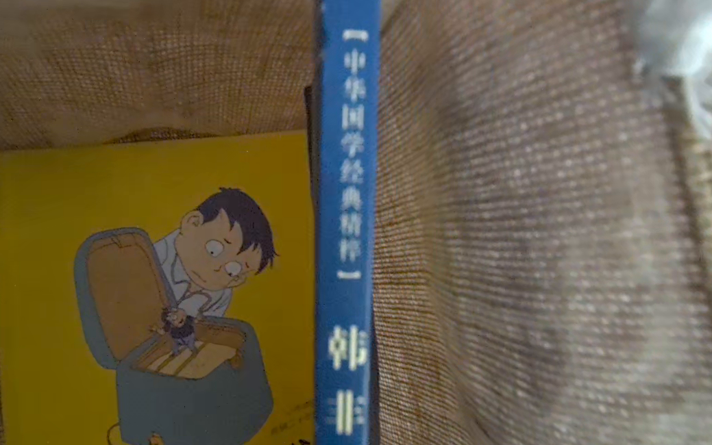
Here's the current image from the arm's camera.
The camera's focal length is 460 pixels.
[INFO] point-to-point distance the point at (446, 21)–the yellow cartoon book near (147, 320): 6.1 inches
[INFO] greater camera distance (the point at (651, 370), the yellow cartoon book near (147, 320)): the yellow cartoon book near (147, 320)
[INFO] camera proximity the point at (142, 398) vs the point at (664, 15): the point at (664, 15)
